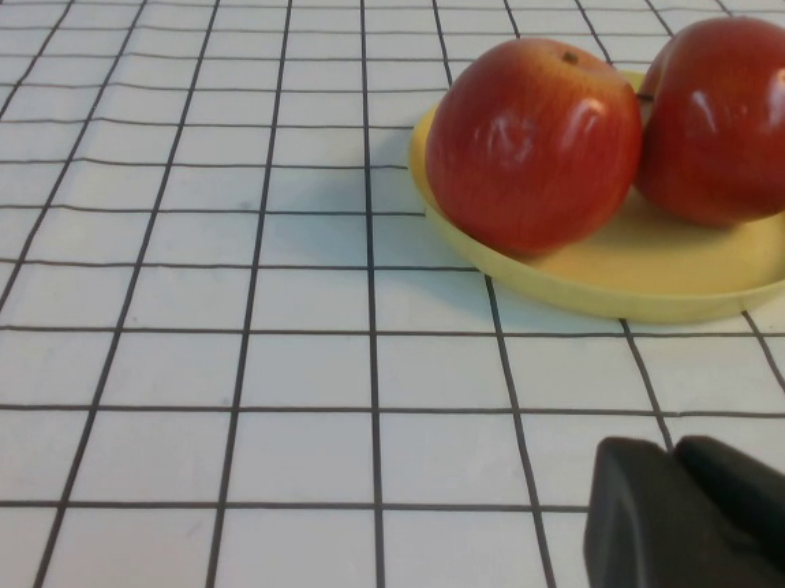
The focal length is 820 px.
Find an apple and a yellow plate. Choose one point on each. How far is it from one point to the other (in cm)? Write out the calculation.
Apple: pixel (534, 139), depth ~ 29.5 cm
Yellow plate: pixel (653, 266), depth ~ 34.0 cm
Gap in the image plane ~ 7.3 cm
Depth gap = 34.0 - 29.5 = 4.5 cm
Total distance = sqrt(gap in the image plane**2 + depth gap**2) = sqrt(7.3**2 + 4.5**2) = 8.6 cm
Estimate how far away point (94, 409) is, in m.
0.286
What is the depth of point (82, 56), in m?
0.495
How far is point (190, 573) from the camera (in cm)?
23.9
